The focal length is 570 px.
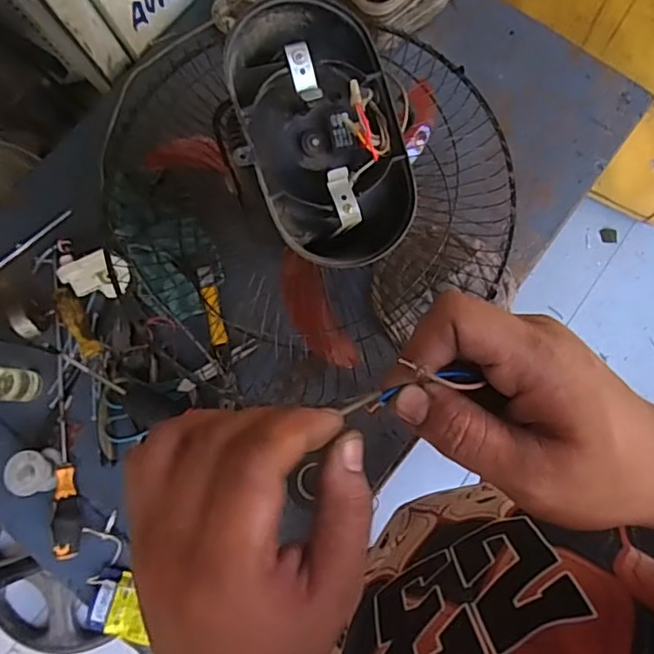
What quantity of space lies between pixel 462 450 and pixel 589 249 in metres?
1.32

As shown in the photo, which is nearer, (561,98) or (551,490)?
(551,490)

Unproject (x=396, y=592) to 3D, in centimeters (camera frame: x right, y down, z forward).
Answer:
(4.2, 15.4, 34.1)

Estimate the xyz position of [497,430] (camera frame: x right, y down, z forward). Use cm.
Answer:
(6.8, 4.0, 22.1)

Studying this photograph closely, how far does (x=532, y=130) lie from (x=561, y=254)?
2.194 feet

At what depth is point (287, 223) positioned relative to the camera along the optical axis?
49.6 centimetres

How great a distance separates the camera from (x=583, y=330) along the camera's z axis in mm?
1333

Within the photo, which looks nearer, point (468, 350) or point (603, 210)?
point (468, 350)

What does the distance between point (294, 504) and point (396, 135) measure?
46.2 cm

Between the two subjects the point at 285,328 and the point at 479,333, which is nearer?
the point at 479,333

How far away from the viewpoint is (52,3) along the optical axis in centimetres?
74.4

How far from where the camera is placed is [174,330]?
77.9 cm

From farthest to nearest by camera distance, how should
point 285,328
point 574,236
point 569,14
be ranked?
point 574,236, point 569,14, point 285,328

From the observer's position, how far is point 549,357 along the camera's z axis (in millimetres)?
209

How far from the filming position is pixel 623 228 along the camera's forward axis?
1.38 metres

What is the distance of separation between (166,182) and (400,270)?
0.34 metres

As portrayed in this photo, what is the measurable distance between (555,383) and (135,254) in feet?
2.23

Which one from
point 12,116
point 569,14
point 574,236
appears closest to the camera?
point 569,14

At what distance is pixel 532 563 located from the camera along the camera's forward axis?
29.7 centimetres

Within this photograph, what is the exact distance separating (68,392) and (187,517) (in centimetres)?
62.9

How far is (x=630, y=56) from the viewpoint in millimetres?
897

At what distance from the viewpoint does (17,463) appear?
2.422 feet

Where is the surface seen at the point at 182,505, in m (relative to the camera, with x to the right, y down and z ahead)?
(-0.051, 0.064, 0.217)
